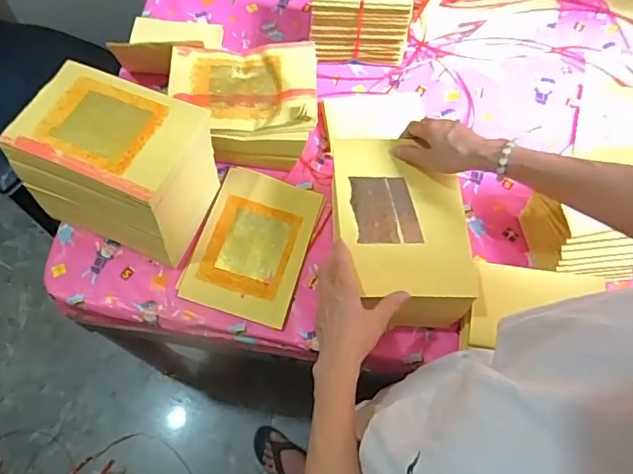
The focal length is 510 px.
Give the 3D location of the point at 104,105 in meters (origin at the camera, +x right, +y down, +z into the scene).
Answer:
(-0.290, -0.178, 0.663)

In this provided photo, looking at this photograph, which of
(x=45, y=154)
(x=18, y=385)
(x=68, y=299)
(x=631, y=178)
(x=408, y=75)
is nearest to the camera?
(x=631, y=178)

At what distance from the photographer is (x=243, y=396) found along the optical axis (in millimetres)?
1422

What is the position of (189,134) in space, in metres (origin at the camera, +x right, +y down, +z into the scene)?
(-0.183, -0.146, 0.709)

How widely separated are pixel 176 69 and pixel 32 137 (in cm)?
25.7

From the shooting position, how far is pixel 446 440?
29.7 centimetres

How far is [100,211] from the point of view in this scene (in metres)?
0.673

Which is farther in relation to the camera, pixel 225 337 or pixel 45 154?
pixel 225 337

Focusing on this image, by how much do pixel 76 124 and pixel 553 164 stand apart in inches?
22.49

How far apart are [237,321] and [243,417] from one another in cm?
76.7

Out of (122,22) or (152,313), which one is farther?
(122,22)

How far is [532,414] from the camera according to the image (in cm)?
25.3

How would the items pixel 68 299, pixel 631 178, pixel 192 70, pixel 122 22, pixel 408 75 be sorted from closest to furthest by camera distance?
pixel 631 178 → pixel 68 299 → pixel 192 70 → pixel 408 75 → pixel 122 22

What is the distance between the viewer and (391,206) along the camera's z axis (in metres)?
0.676

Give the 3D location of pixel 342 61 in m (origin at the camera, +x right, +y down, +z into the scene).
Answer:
(0.041, -0.309, 0.917)

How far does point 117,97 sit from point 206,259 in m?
0.260

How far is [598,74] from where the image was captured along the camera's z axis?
3.038ft

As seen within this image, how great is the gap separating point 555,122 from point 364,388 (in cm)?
53.5

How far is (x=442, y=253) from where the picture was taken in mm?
655

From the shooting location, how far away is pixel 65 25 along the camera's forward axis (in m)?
1.862

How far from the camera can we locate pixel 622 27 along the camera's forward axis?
0.969m

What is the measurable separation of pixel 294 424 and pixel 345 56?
3.123ft

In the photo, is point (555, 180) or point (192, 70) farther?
point (192, 70)
